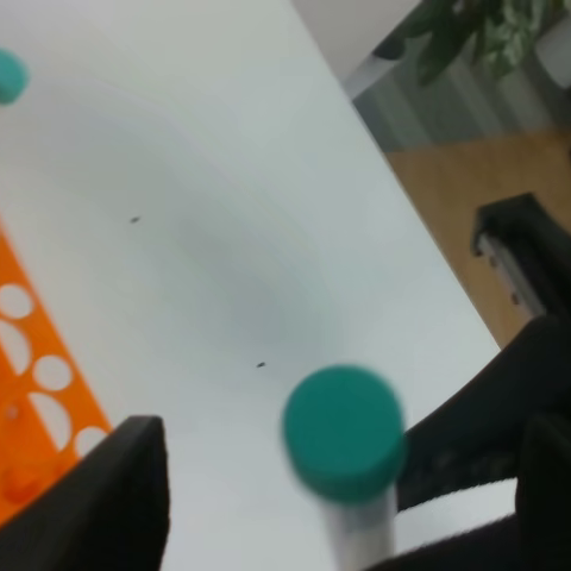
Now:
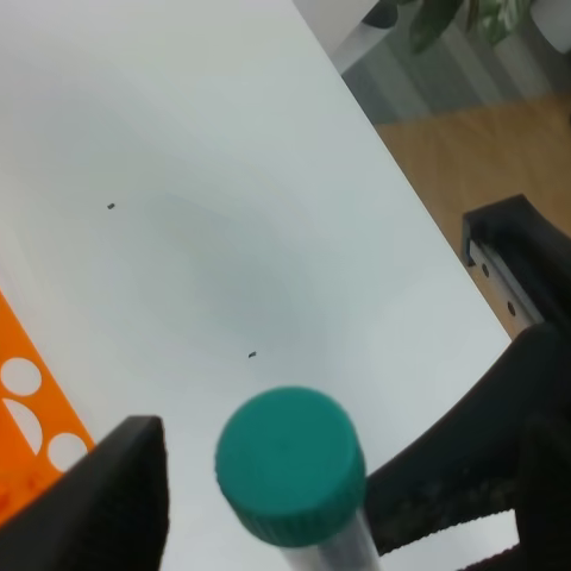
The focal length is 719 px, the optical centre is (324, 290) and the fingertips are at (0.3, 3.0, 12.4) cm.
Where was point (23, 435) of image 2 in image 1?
[48, 429]
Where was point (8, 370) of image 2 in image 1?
[42, 366]
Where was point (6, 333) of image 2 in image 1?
[41, 332]
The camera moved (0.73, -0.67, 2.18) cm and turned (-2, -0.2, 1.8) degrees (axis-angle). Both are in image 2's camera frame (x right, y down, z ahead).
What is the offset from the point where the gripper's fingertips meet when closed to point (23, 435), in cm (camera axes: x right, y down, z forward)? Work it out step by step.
Same point in image 1: (48, 429)
Lens distortion: small
Without the rotation = (48, 429) rotated by (2, 0.2, -1.8) degrees = (57, 411)
Disparity in x = 57 - 23 = 34 px
Pixels from centre = 57 - 324 = -267 px
Depth = (focal length × move right - pixels from centre × move ahead) / disparity = (719 × 0.73 - (-267) × 2.18) / 34 = (524.87 - (-582.06)) / 34 = 1106.93 / 34 = 32.6 cm
Right of the camera ≈ -13.5 cm
Down from the camera ≈ 6.5 cm
Offset = (right, down, depth) - fingertips = (-13.5, 6.5, 32.6) - (0.3, 3.0, 12.4) = (-13.8, 3.5, 20.2) cm
Would closing now pinch that exact spot? no
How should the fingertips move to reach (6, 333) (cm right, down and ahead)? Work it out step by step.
Same point in image 1: (41, 332)
Lens distortion: small
Without the rotation = (41, 332) rotated by (2, 0.2, -1.8) degrees = (45, 316)
Disparity in x = 45 - 6 = 39 px
Pixels from centre = 45 - 324 = -279 px
Depth = (focal length × move right - pixels from centre × move ahead) / disparity = (719 × 0.73 - (-279) × 2.18) / 39 = (524.87 - (-608.22)) / 39 = 1133.09 / 39 = 29.1 cm
Right of the camera = (x - centre x) × depth / focal length = (6 - 324) × 29.1 / 719 = -12.9 cm
Down from the camera = (y - centre y) × depth / focal length = (333 - 290) × 29.1 / 719 = 1.7 cm
Offset = (right, down, depth) - fingertips = (-12.9, 1.7, 29.1) - (0.3, 3.0, 12.4) = (-13.2, -1.3, 16.7) cm
Would closing now pinch that exact spot? no
